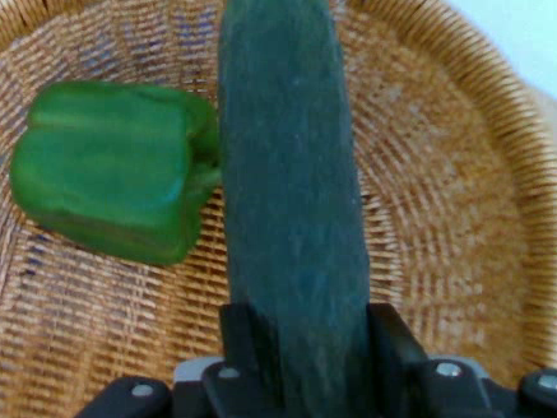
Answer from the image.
The breadth of the pepper is about 84mm.
Checking the pepper against the cucumber, the farther from the camera turns out to be the pepper.
